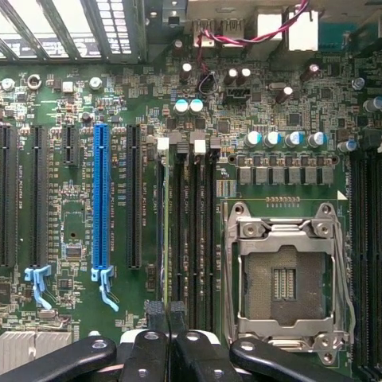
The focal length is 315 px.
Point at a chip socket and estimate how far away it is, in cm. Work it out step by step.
Pixel: (283, 278)
Opposite edges: (223, 283), (340, 284)
Size in pixels = sqrt((340 - 223)^2 + (284 - 283)^2) = 117 px
Actual size: about 7.5 cm
Distance from the camera = focal length * actual size / size in pixels = 315 * 7.5 / 117 = 20.2 cm
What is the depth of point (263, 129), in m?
0.204
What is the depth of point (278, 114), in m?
0.204
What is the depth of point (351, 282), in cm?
19.9
